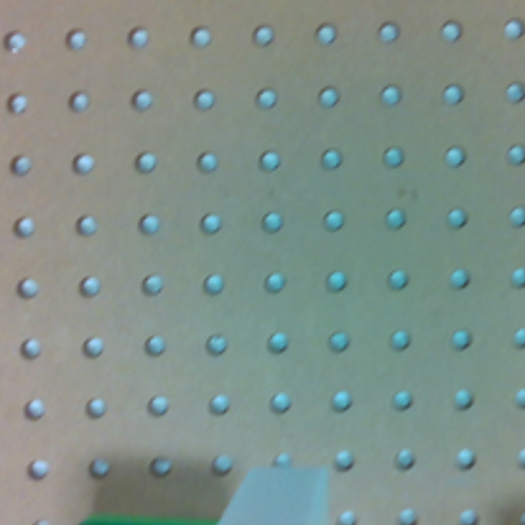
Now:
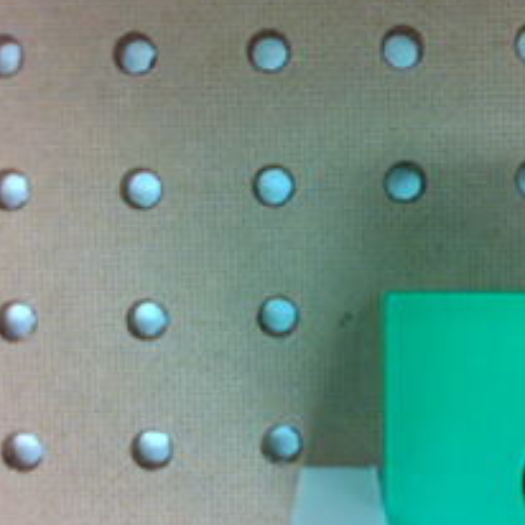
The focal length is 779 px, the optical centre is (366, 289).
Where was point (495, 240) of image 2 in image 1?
[140, 496]
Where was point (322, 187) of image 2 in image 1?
[58, 472]
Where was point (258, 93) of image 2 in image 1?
[28, 429]
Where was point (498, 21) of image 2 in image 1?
[139, 397]
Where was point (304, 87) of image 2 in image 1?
[49, 427]
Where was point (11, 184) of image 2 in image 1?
out of view
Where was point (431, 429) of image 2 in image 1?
out of view
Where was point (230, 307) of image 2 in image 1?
out of view
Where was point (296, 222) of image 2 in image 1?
[46, 488]
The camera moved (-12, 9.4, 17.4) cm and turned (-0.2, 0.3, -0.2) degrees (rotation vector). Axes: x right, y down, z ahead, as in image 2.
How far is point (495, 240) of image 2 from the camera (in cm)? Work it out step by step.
Same point in image 1: (140, 496)
Lens distortion: small
With the camera's turn undone = (140, 496) rotated by (0.2, -0.3, 0.2) degrees = (135, 493)
Parallax in x = 135 - 495 = -360 px
Pixels from centre = 135 - 366 = -231 px
Depth = (focal length × move right - pixels from centre × move ahead) / parallax = (779 × (-12) - (-231) × 17.4) / (-360) = (-9348 - (-4019.4)) / (-360) = -5328.6 / (-360) = 14.8 cm
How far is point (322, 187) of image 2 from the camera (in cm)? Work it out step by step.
Same point in image 1: (58, 472)
Lens distortion: small
With the camera's turn undone = (58, 472) rotated by (0.2, -0.3, 0.2) degrees = (53, 468)
Parallax in y = 468 - 187 = 281 px
Pixels from centre = 468 - 289 = 179 px
Depth = (focal length × move down - pixels from centre × move ahead) / parallax = (779 × 9.4 - 179 × 17.4) / 281 = (7322.6 - 3114.6) / 281 = 4208 / 281 = 15.0 cm
